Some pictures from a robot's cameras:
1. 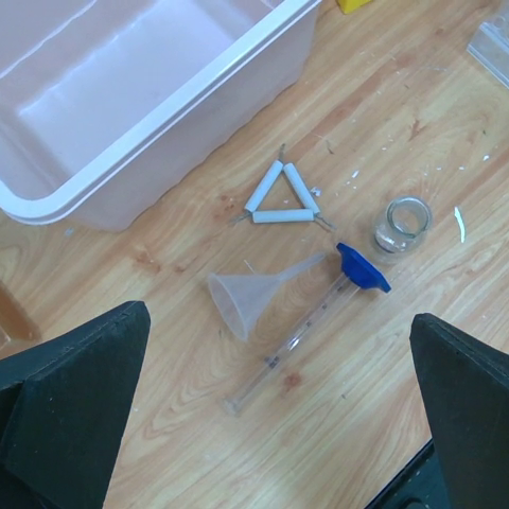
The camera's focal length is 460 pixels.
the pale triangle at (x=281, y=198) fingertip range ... 29 centimeters.
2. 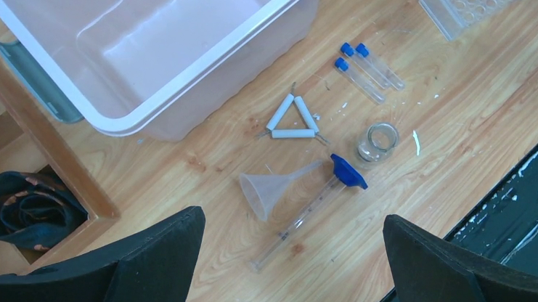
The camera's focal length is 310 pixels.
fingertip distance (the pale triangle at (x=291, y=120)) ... 28 centimeters.
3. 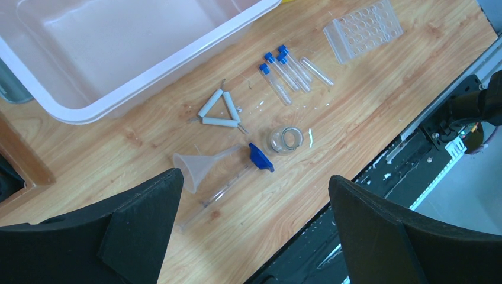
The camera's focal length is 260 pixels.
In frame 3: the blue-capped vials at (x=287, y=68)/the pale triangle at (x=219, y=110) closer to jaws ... The pale triangle.
